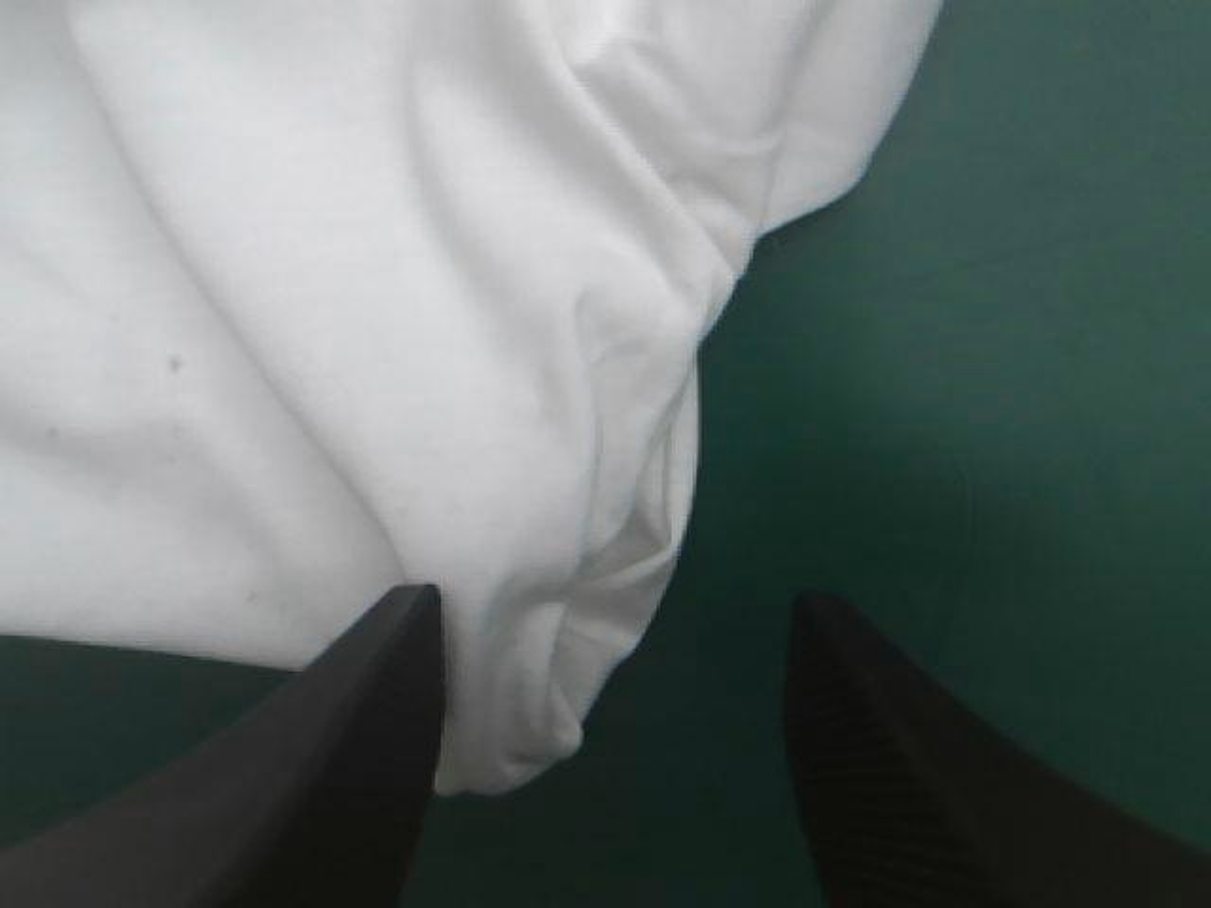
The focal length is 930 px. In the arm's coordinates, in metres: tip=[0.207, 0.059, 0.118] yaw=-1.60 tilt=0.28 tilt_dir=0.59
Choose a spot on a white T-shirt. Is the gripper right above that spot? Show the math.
White T-shirt: pixel (368, 275)
Spot straight below the gripper: (636, 596)
Offset right in the picture: about -0.038 m
Offset up in the picture: about 0.049 m
Picture right, in the arm's axes = (cos(yaw), sin(yaw)) = (cos(-1.60), sin(-1.60)) = (-0.029, -1.000)
Picture up, in the arm's axes = (-sin(yaw), cos(yaw)) = (1.000, -0.029)
Move = offset right * picture right + offset up * picture up = -0.038 * (-0.029, -1.000) + 0.049 * (1.000, -0.029) = (0.050, 0.037) m
Target = tip + move = (0.207, 0.059) + (0.050, 0.037) = (0.257, 0.096) m
Distance to move = sqrt(0.050^2 + 0.037^2) = 0.062 m
Lined up (within 0.02 m)? 0.062 >= 0.02, so no
